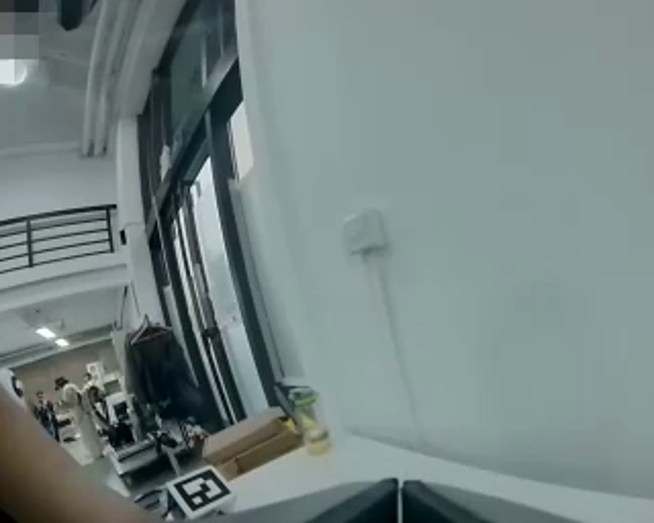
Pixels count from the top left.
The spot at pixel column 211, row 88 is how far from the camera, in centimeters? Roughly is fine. 196 centimeters
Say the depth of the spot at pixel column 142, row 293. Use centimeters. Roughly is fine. 389 centimeters
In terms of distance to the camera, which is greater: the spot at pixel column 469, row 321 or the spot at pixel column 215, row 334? the spot at pixel column 215, row 334
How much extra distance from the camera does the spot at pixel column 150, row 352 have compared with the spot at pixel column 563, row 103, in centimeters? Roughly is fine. 255 centimeters
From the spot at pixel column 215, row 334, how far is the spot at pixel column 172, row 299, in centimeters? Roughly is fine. 151 centimeters
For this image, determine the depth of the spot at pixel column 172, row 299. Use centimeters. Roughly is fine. 360 centimeters
